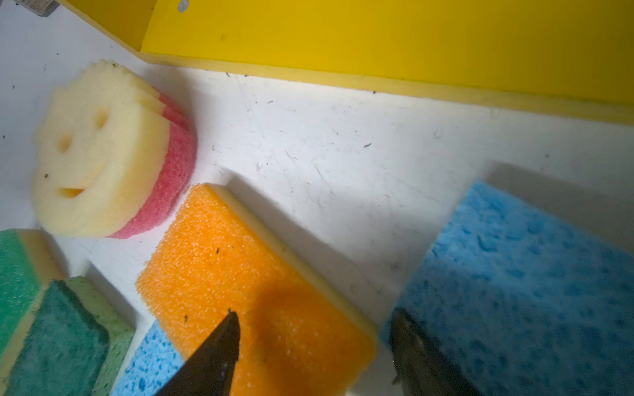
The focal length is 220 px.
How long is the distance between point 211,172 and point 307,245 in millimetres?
78

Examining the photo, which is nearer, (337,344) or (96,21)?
(337,344)

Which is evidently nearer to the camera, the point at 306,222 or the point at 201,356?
the point at 201,356

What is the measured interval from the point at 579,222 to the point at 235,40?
0.19m

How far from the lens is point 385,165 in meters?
0.11

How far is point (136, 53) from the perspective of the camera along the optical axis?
172 millimetres

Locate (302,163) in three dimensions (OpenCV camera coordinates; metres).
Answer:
(-0.008, -0.016, 0.126)

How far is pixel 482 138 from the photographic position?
100mm

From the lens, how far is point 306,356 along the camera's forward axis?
0.09 metres

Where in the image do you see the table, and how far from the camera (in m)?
[342, 154], 0.119 m

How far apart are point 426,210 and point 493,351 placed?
0.05 metres

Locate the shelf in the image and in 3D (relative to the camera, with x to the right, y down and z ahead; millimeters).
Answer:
[377,41], at (30, -71, 110)

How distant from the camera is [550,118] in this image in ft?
0.31

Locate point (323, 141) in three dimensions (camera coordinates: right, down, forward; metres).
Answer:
(0.004, -0.028, 0.124)

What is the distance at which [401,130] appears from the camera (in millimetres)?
112

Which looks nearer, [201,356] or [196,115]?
[201,356]

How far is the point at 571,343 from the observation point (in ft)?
0.23

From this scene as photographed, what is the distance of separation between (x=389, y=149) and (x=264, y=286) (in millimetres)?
87

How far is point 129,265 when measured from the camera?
0.515 feet
